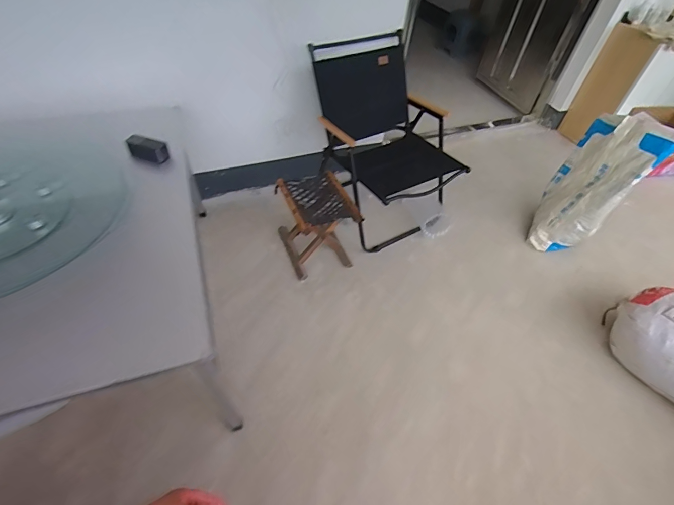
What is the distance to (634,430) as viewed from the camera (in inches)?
49.20

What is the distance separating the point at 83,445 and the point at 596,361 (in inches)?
71.67

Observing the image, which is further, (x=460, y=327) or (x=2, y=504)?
(x=460, y=327)

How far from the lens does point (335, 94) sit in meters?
1.587

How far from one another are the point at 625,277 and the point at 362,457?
4.741 ft

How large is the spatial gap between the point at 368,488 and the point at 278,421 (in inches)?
13.23

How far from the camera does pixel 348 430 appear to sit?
1.188 metres

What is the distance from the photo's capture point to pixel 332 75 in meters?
1.547

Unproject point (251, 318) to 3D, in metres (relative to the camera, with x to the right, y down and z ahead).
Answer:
(-0.341, 0.261, 1.453)

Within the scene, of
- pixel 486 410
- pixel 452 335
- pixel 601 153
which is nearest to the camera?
pixel 486 410

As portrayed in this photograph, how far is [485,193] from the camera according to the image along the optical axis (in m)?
1.963

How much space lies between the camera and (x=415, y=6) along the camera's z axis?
1.949m

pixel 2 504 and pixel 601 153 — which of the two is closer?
pixel 2 504

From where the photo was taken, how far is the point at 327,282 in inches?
61.44

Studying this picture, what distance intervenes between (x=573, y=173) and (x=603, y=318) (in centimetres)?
66.8

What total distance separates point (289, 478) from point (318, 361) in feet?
1.235

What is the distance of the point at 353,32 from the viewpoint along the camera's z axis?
1.569m

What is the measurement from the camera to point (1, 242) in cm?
95.7

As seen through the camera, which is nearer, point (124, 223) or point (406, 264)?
point (124, 223)

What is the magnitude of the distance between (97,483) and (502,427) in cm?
127.9

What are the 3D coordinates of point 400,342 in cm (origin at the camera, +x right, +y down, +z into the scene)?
(24.7, 34.8, 141.6)

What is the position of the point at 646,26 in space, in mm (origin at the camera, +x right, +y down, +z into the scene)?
(1709, -1245, 2017)

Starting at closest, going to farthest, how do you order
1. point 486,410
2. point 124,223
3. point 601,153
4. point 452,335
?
1. point 124,223
2. point 486,410
3. point 452,335
4. point 601,153
